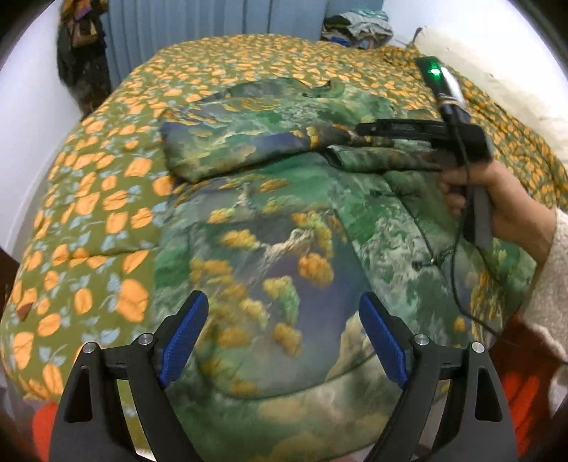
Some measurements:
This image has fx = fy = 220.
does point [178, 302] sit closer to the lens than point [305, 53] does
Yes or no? yes
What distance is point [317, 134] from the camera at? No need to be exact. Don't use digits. twenty-six centimetres
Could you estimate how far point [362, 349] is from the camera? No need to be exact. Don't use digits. twelve centimetres
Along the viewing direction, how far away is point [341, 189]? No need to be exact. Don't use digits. twenty-two centimetres
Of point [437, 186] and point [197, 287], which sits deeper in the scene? point [437, 186]
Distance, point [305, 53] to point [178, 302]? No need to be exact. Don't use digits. one hundred fourteen centimetres
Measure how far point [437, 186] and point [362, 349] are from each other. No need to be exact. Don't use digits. twenty-seven centimetres
